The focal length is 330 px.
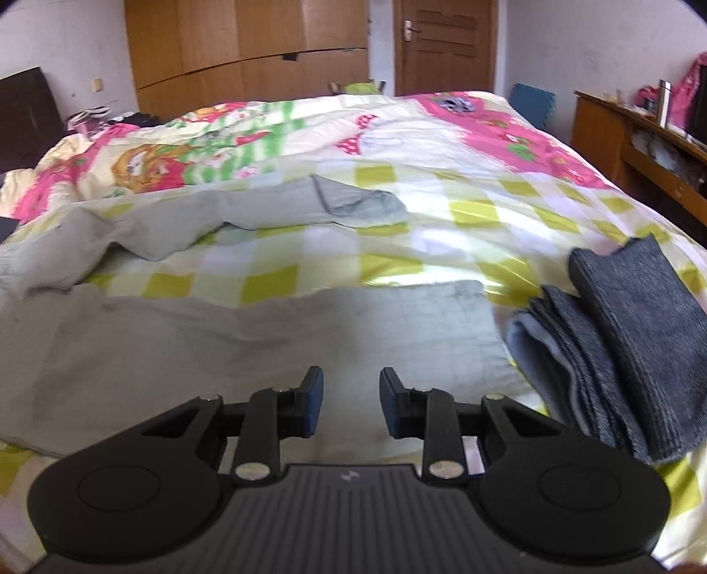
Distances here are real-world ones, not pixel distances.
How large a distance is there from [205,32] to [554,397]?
2449 millimetres

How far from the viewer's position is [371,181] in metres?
0.37

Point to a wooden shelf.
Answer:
[641,146]

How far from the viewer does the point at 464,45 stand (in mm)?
2019

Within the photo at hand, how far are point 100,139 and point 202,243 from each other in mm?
1104

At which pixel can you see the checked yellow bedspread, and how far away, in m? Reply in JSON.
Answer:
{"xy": [486, 212], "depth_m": 0.310}

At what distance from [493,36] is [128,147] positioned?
9.317 ft

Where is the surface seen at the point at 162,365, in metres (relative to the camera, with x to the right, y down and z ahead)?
(-0.114, 0.043, 0.175)

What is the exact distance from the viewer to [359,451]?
13.6cm

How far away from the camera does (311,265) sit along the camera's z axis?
258mm

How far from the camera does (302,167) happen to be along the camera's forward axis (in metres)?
0.43

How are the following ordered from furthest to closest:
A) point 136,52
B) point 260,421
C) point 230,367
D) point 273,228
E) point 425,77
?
1. point 425,77
2. point 136,52
3. point 273,228
4. point 230,367
5. point 260,421

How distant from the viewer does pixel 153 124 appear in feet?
4.43

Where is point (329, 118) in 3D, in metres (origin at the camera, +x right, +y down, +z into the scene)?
(-0.041, -0.380, 0.637)

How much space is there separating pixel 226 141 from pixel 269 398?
61.1cm

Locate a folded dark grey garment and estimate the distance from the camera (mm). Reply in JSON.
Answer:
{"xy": [628, 349], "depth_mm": 137}

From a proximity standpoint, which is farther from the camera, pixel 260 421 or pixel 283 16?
pixel 283 16

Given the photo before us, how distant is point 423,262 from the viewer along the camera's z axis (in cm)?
24.8

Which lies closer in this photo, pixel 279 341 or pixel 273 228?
pixel 279 341

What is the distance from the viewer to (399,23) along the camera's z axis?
6.262ft
